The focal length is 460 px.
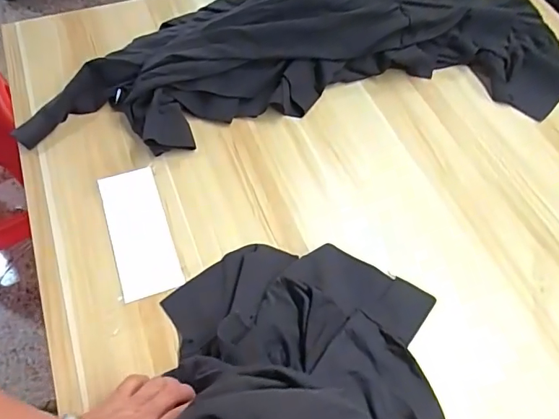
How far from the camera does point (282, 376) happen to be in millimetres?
465

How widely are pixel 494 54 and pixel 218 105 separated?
1.529 ft

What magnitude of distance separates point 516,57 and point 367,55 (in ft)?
0.84

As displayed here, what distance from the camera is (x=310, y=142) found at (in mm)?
708

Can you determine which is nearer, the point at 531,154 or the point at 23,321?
the point at 531,154

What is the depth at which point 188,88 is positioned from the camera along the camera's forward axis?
26.85 inches

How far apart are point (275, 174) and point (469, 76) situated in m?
0.38

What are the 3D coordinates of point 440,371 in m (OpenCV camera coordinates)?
(0.236, 0.238, 0.705)

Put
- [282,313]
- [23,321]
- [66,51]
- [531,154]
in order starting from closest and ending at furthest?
[282,313] < [531,154] < [66,51] < [23,321]

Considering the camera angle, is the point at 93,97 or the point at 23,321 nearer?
the point at 93,97

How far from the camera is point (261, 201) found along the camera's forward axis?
2.240ft

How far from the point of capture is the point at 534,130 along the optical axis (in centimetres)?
75.1

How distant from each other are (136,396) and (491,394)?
49.5 centimetres

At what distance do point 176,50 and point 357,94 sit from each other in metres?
0.29

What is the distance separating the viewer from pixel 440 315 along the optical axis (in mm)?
688

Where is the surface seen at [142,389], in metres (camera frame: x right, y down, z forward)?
(-0.140, 0.183, 0.470)

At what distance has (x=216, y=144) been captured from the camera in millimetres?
683

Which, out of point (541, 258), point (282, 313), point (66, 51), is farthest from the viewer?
point (66, 51)

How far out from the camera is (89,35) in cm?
83.6

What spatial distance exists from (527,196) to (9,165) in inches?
40.03

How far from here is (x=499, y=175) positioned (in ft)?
2.31

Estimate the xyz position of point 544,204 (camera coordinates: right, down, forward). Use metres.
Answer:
(0.378, -0.008, 0.685)
